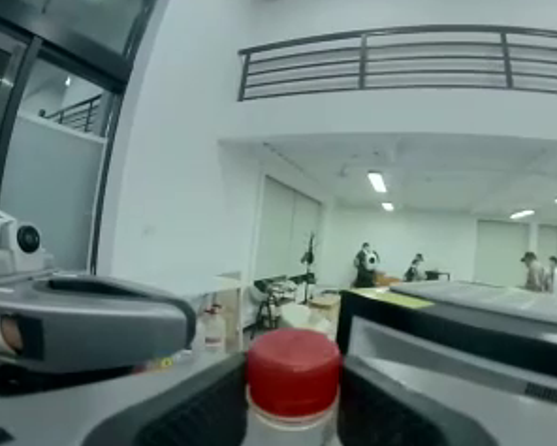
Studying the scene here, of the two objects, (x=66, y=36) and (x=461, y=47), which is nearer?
(x=66, y=36)

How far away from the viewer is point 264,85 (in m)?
3.37

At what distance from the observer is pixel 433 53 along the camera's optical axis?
2.51 metres

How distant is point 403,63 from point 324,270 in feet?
18.48

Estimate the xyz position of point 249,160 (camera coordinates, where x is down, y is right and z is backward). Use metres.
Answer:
(-0.919, -0.437, -4.127)

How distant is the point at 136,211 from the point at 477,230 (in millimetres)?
6872

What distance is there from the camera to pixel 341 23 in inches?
119.64

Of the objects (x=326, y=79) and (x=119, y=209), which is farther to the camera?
(x=326, y=79)

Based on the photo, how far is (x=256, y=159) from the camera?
428.7 cm

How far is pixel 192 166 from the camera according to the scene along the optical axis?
312.5 centimetres

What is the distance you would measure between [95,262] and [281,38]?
3.48 meters

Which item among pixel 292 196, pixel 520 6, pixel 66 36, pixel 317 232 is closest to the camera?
pixel 66 36

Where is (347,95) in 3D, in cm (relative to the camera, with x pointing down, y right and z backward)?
(-133.3, 70.2, -272.0)

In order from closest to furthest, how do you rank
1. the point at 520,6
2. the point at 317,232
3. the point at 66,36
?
the point at 66,36, the point at 520,6, the point at 317,232

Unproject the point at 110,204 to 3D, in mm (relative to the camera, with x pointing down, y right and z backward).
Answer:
(-166, -1537, -2391)

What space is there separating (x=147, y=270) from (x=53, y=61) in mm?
2090

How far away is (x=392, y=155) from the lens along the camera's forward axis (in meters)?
3.37

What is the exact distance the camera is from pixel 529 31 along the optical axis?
200.0cm

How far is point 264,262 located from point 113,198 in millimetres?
3091

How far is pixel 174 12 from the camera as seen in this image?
8.191 ft

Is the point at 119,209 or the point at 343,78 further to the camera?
the point at 343,78

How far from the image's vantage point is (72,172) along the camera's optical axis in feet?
7.20

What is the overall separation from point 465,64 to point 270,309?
13.575ft
